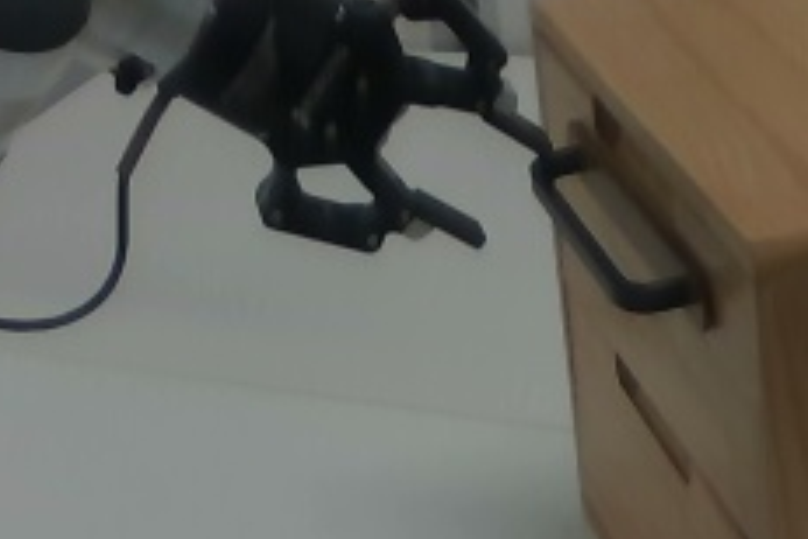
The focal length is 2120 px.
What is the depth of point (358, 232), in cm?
98.1
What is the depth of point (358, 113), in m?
0.950
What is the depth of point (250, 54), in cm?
89.8
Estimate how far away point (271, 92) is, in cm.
90.9
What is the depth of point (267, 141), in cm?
95.2
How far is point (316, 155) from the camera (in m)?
0.957
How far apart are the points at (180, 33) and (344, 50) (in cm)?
8.5
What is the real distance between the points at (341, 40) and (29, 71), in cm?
18.1
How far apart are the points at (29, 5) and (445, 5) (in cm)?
21.8
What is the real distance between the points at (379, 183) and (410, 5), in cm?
8.1
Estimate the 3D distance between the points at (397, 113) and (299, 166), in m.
0.050
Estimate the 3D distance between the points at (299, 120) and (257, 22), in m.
0.062
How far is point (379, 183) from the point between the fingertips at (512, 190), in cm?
7.0
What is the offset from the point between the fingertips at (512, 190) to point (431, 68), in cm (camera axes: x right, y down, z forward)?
-3.8, -4.9, -4.1
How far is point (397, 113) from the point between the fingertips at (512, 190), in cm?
7.5
